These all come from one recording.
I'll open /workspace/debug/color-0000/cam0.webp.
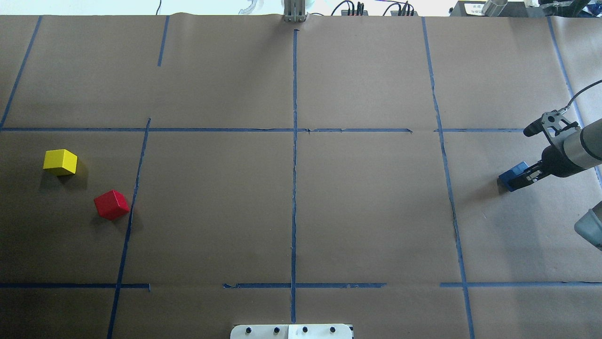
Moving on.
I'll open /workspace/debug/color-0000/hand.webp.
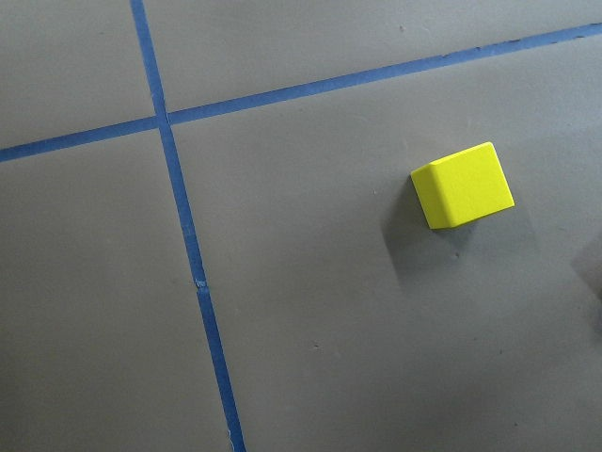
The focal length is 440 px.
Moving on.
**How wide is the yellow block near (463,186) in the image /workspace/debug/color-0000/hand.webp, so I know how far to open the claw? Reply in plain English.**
The breadth of the yellow block near (463,186) in the image /workspace/debug/color-0000/hand.webp is about 2.5 inches.

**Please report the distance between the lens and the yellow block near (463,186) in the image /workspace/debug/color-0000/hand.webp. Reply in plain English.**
The yellow block near (463,186) in the image /workspace/debug/color-0000/hand.webp has a depth from the camera of 12.1 inches.

